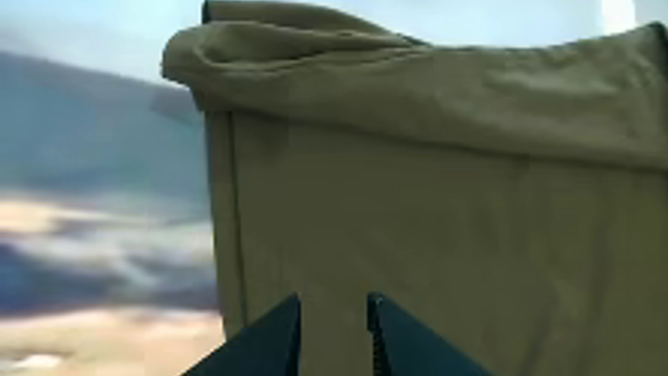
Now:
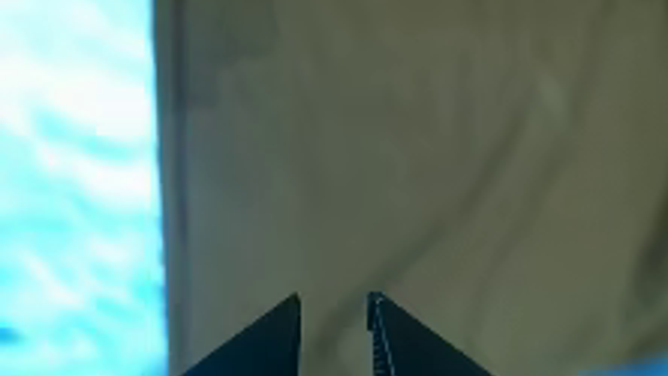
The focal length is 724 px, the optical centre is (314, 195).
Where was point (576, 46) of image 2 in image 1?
[594, 257]
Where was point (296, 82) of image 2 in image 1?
[347, 327]
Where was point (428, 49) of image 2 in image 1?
[458, 282]
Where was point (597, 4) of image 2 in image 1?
[607, 218]
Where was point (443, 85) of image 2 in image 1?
[476, 310]
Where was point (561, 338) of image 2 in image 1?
out of view
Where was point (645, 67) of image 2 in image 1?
[666, 265]
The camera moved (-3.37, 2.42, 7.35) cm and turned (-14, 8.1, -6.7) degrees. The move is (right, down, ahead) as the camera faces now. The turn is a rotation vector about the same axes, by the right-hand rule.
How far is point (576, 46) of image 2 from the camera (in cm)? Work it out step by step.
Match in image 1: (594, 257)
Lens distortion: small
Corrected for the turn = (594, 257) rotated by (14, -8.1, 6.7) degrees = (484, 106)
Parallax in x = 484 − 576 = -92 px
Pixels from centre = 484 − 314 = 170 px
Depth = (focal length × move right − pixels from centre × move ahead) ÷ parallax = (724 × (-3.37) − 170 × 7.35) ÷ (-92) = (-2439.88 − 1249.5) ÷ (-92) = -3689.38 ÷ (-92) = 40.1 cm
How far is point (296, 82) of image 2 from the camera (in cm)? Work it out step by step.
Match in image 1: (347, 327)
Lens distortion: small
Corrected for the turn = (347, 327) rotated by (14, -8.1, 6.7) degrees = (239, 146)
Parallax in y = 146 − 82 = 64 px
Pixels from centre = 146 − 195 = -49 px
Depth = (focal length × move down − pixels from centre × move ahead) ÷ parallax = (724 × 2.42 − (-49) × 7.35) ÷ 64 = (1752.08 − (-360.15)) ÷ 64 = 2112.23 ÷ 64 = 33.0 cm
